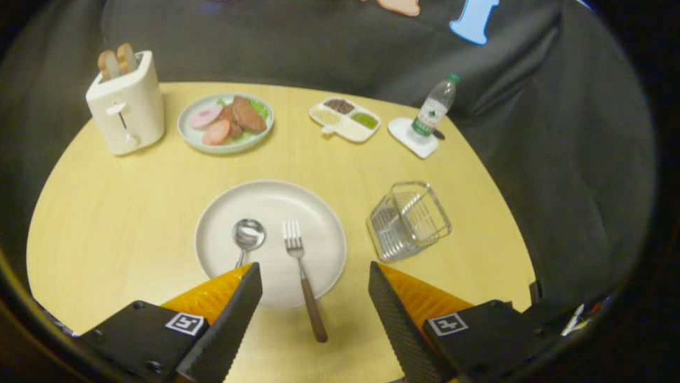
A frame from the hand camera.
Q1. Does the gap between the lens and pixel (211, 113) exceed 0.8 m?
A1. no

Q2. distance from camera to pixel (490, 98) (m)?
A2. 0.717

Q3. How far off is pixel (305, 282) from whoever took this picture (m)?
A3. 0.262

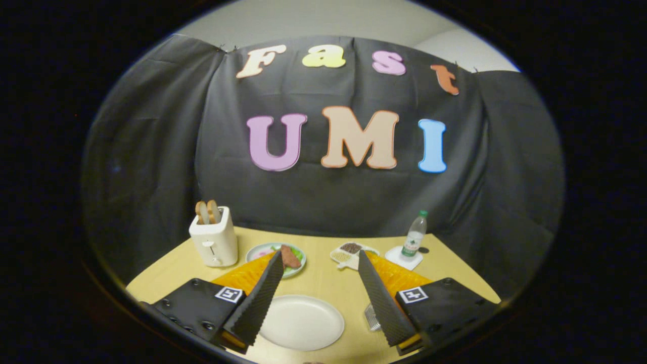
Q4. Does the gap between the lens and pixel (449, 163) exceed 1 m?
A4. no

Q5. distance from camera to pixel (344, 181) (m)?
A5. 0.708

Q6. How far off is pixel (231, 279) from whoever took this picture (m)?
A6. 0.081

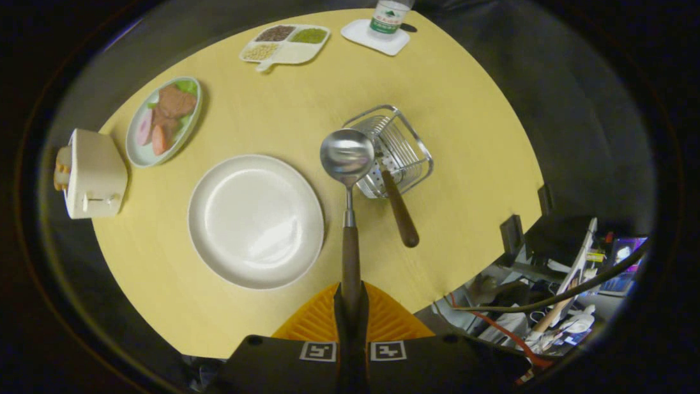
Q7. Does the gap between the lens and pixel (371, 316) exceed 0.2 m?
A7. no

Q8. distance from camera to pixel (250, 155) (m)?
A8. 0.264

Q9. How far off is pixel (224, 153) from whoever took this picture (m)?
A9. 0.287

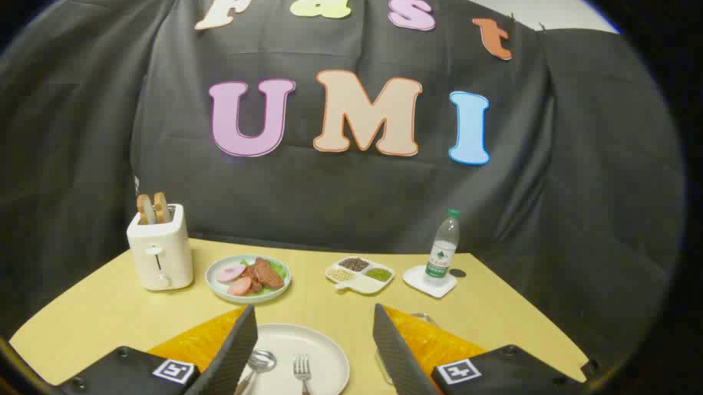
Q10. Does the gap between the lens and pixel (235, 149) exceed 0.5 m?
A10. yes

Q11. distance from camera to pixel (209, 190) (m)?
A11. 0.754

Q12. How far off is pixel (299, 237) from whoever took this picture (m)?
A12. 0.828

